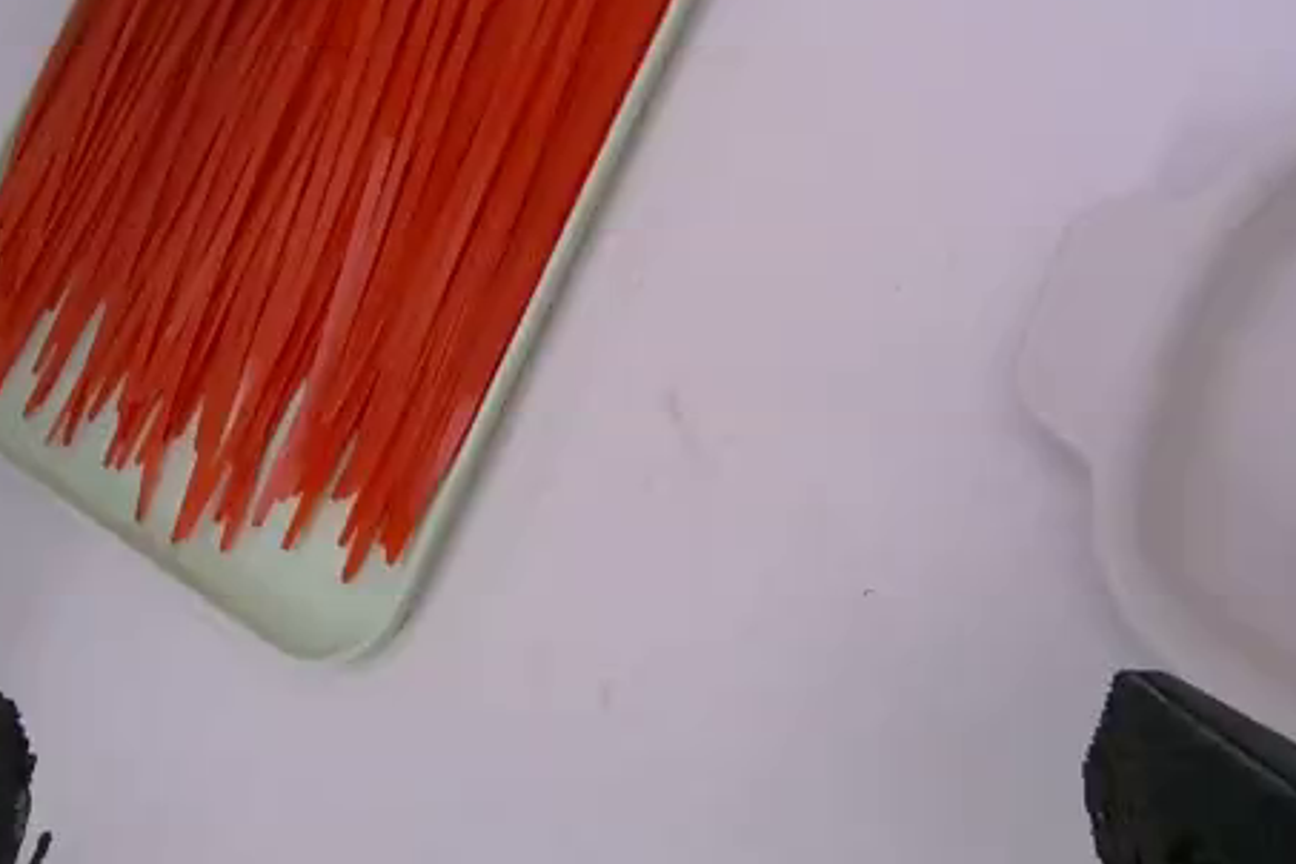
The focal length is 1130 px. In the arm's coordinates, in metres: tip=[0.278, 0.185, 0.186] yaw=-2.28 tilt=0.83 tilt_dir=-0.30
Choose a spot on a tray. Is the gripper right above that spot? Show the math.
Tray: at (310, 610)
Going straight down, the gripper lands at: (906, 696)
Gap right in the image: about -0.183 m
Gap up in the image: about 0.026 m
Image right, in the arm's axes = (cos(yaw), sin(yaw)) = (cos(-2.28), sin(-2.28)) = (-0.651, -0.759)
Image up, in the arm's axes = (-sin(yaw), cos(yaw)) = (0.759, -0.651)
Move = gap right * image right + gap up * image up = -0.183 * (-0.651, -0.759) + 0.026 * (0.759, -0.651) = (0.139, 0.122) m
Goal = tip + move = (0.278, 0.185) + (0.139, 0.122) = (0.417, 0.307) m
Distance to move = sqrt(0.139^2 + 0.122^2) = 0.185 m
Lined up (within 0.02 m)? 0.185 >= 0.02, so no
